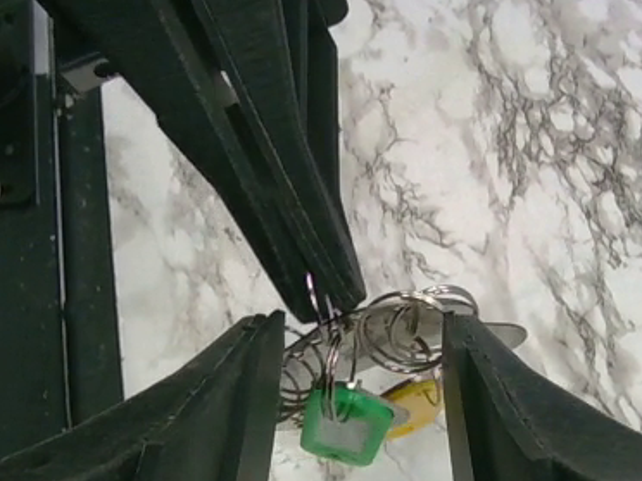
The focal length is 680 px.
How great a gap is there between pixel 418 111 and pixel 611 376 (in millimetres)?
247

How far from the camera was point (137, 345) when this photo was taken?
422 millimetres

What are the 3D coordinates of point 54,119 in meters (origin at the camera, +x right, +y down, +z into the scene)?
(-0.188, -0.085, 0.496)

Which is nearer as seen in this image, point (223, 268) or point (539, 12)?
point (223, 268)

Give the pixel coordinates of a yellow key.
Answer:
[418, 409]

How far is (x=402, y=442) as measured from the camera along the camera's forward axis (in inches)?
16.20

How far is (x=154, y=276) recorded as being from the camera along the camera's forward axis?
444 mm

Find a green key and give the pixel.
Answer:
(346, 428)

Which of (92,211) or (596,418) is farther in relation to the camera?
(92,211)

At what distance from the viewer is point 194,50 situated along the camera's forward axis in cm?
13.8

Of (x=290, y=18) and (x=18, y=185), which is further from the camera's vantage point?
(x=18, y=185)

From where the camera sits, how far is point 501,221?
495 mm

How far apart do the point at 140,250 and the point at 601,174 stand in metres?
0.356

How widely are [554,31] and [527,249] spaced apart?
0.234 meters

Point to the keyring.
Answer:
[425,318]

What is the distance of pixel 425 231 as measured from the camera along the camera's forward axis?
48.3cm

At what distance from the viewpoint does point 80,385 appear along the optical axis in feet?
1.348

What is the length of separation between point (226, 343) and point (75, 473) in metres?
0.057

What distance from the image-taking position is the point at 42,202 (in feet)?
1.506

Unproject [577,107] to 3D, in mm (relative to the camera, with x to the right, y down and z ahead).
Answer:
(218, -113, 559)
